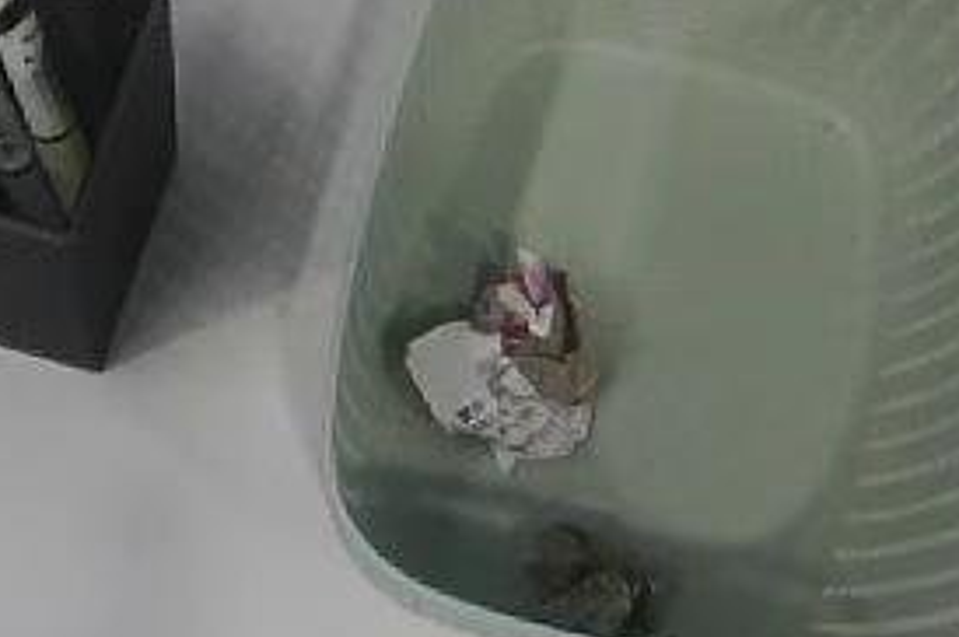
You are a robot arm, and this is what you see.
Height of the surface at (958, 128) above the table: 0.034m.
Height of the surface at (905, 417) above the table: 0.023m.
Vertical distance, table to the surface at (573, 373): 0.023m.
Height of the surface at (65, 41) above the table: 0.070m.
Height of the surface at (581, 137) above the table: 0.000m.
